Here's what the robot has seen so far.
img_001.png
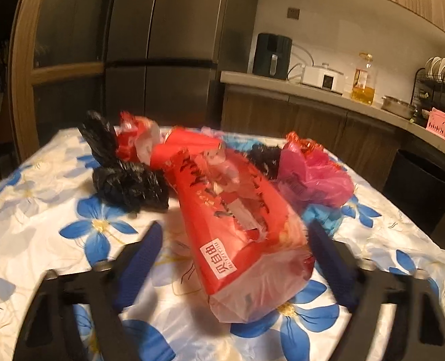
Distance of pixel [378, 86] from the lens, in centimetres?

Somewhere near 108.9 cm.

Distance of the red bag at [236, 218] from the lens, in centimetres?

The red bag at [236, 218] sits about 12.5 cm away.

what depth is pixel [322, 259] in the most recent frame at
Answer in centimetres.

Looks like 8.7 cm.

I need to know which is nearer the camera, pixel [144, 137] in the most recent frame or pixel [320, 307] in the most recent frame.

The nearer one is pixel [320, 307] in the most recent frame.

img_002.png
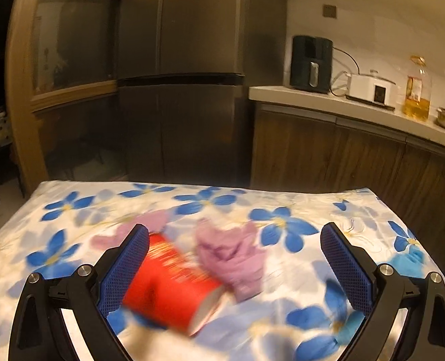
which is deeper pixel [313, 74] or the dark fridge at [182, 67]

Pixel [313, 74].

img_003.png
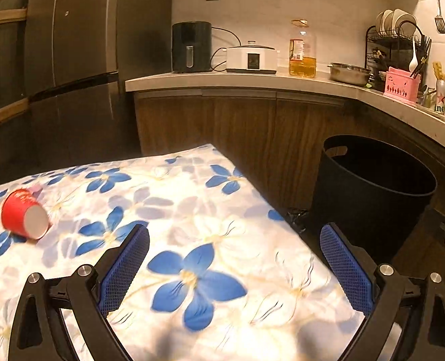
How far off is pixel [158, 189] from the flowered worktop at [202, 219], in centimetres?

Roughly 10.4 cm in a straight line.

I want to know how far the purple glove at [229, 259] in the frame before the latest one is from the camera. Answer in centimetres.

It's roughly 19.0 cm from the lens.

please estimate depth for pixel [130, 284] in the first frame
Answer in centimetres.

7.1 cm from the camera.

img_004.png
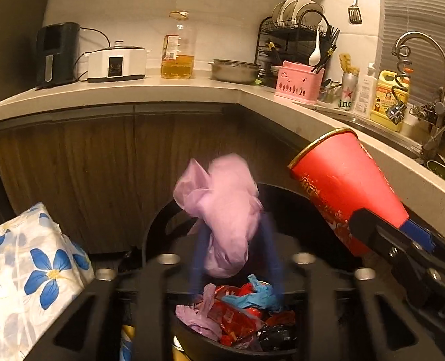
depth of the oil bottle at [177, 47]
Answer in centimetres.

78.2 cm from the camera.

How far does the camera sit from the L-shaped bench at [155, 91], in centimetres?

Roughly 55.2 cm from the viewpoint.

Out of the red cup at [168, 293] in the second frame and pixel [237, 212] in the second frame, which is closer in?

The red cup at [168, 293] in the second frame is closest.

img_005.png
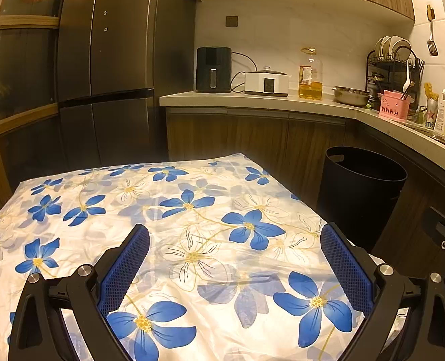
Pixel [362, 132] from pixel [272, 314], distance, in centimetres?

Around 93.1 cm, point to point.

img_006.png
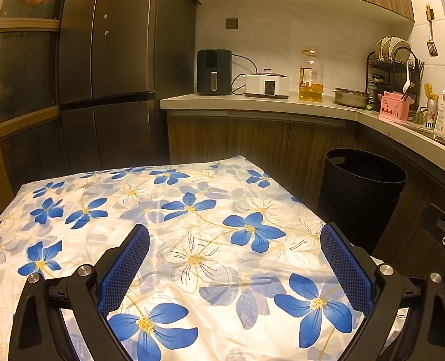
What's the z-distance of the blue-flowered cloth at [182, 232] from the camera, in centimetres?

Roughly 32.5 cm.

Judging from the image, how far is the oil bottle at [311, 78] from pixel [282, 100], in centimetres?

roughly 35.7 cm

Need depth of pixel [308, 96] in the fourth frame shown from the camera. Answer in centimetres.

Depth: 60.7 cm.

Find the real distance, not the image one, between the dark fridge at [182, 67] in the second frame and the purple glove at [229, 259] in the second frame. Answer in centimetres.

About 74.0 cm apart.

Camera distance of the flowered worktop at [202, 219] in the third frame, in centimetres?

The depth is 28.3 cm.

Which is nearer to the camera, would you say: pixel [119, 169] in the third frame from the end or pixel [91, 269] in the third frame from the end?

Pixel [91, 269] in the third frame from the end sits closer.

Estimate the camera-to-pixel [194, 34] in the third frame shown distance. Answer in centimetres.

91.7 cm or so.

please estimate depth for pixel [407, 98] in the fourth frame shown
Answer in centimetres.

Maybe 49.1 cm.

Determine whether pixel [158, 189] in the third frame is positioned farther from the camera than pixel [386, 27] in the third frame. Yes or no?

no

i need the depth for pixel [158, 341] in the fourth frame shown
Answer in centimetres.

Close to 4.4 cm.

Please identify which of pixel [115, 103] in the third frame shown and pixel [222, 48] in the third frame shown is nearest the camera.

Looks like pixel [115, 103] in the third frame shown.

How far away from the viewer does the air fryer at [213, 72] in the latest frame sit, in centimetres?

About 112.6 cm.

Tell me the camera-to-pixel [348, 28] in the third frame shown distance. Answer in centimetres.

Depth: 90.4 cm.

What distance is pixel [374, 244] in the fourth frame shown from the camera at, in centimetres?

About 9.1 cm from the camera.

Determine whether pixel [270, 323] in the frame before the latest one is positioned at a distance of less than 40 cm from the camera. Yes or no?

yes

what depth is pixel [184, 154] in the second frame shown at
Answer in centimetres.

I'd estimate 87.9 cm.

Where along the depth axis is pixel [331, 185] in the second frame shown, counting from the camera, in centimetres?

I'd estimate 75.5 cm.

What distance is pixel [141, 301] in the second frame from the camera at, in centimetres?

Its depth is about 14.0 cm.

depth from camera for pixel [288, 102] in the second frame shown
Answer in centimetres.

Somewhere near 69.8 cm.

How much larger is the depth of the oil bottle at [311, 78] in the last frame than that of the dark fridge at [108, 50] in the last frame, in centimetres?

I'd say 31.3 cm.

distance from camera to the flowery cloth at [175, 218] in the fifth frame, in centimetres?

Around 34.5 cm.

